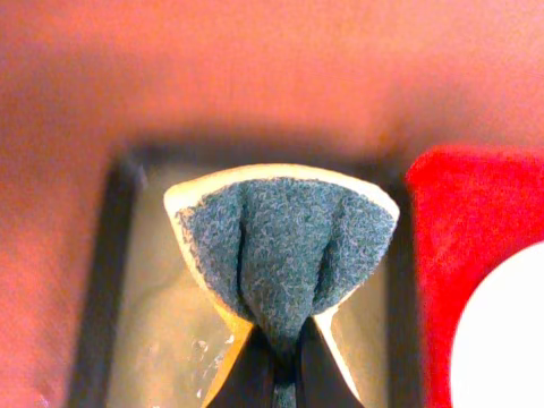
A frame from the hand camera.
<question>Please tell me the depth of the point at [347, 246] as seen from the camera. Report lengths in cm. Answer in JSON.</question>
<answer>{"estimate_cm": 8.5}</answer>
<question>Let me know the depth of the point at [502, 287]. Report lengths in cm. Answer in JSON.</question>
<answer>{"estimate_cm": 23.1}</answer>
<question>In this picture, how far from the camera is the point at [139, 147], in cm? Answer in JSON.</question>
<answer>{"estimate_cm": 24.8}</answer>
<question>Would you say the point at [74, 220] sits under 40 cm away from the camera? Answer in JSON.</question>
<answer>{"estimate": true}</answer>
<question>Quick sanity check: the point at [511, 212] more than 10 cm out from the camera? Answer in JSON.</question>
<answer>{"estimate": true}</answer>
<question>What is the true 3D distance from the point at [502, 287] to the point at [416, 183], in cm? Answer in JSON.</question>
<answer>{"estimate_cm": 8.8}</answer>
